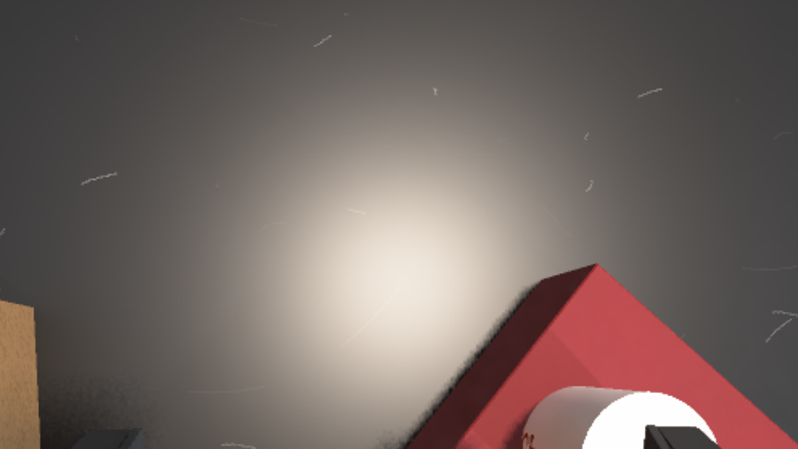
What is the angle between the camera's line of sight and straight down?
15°
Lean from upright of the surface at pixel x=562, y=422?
0°
